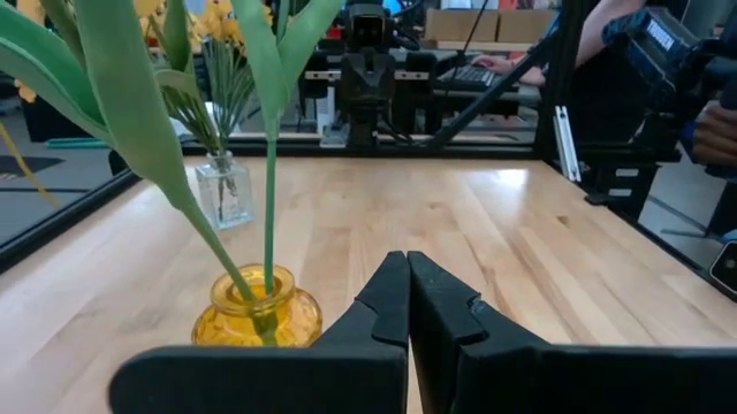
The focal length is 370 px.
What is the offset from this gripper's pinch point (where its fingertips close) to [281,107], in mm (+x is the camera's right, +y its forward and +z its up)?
(-59, 93, 75)

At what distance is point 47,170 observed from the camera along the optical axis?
2.73 metres

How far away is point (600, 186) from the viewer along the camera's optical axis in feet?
2.51

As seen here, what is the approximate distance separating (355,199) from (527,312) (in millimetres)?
294

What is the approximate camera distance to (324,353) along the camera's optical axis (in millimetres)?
36

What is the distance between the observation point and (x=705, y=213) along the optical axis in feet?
8.53

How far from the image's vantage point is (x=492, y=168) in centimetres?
69.4

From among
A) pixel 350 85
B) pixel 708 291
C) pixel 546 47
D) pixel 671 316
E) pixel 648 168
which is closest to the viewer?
pixel 671 316

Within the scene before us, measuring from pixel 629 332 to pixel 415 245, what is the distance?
0.22 metres

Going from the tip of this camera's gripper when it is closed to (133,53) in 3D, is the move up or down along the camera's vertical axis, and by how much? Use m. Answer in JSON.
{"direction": "up", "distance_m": 0.055}

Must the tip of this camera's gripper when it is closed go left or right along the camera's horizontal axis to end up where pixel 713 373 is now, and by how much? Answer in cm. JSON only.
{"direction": "right", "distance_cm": 2.2}

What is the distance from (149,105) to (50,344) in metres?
0.31

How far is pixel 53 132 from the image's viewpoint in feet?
11.07

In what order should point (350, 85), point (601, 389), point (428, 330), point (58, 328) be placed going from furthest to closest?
point (350, 85) > point (58, 328) > point (428, 330) > point (601, 389)

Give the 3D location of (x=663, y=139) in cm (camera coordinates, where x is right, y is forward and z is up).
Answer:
(58.2, 73.4, 14.1)

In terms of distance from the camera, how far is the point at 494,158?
75.0 cm

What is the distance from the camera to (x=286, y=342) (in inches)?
8.08

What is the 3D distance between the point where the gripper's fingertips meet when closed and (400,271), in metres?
0.02

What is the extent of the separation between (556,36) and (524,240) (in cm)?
42.6

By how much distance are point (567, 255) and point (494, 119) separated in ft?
2.51

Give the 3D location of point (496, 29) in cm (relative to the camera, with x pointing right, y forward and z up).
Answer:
(78.8, 232.8, 114.0)

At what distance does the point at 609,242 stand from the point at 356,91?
0.37 metres

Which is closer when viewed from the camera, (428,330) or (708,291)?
(428,330)

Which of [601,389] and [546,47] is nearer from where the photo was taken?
[601,389]

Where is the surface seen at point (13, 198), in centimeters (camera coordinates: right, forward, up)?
(-226.8, 233.8, 7.7)

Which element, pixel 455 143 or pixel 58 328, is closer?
pixel 58 328

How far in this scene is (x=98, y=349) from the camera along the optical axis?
0.949 feet
